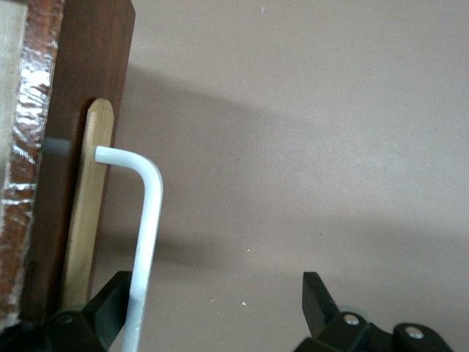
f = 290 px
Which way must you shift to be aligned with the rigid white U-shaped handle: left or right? Left
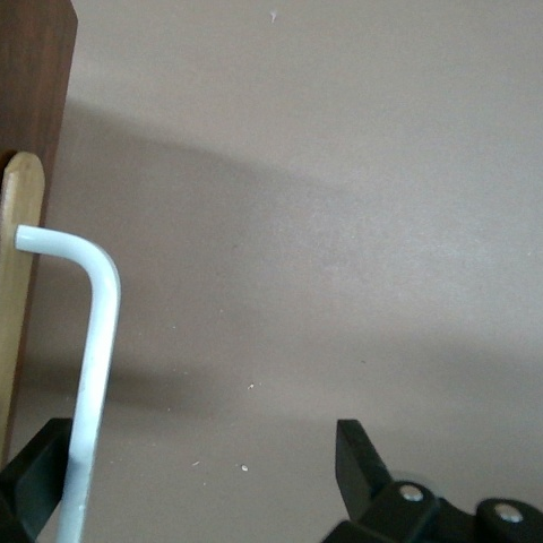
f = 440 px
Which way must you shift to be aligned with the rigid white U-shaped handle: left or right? Left
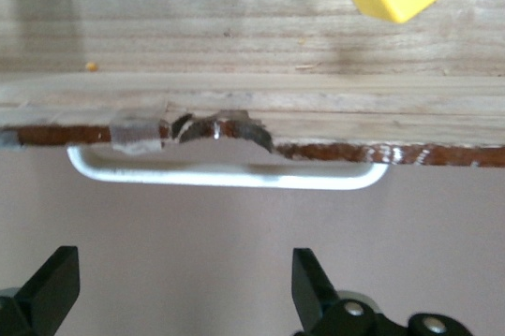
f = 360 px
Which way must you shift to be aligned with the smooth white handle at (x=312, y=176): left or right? Right
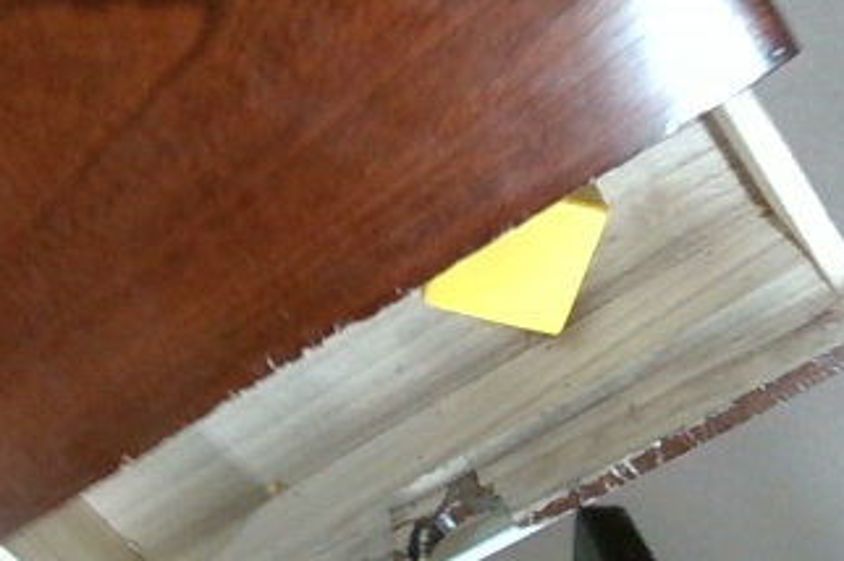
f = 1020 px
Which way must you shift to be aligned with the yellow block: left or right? Right
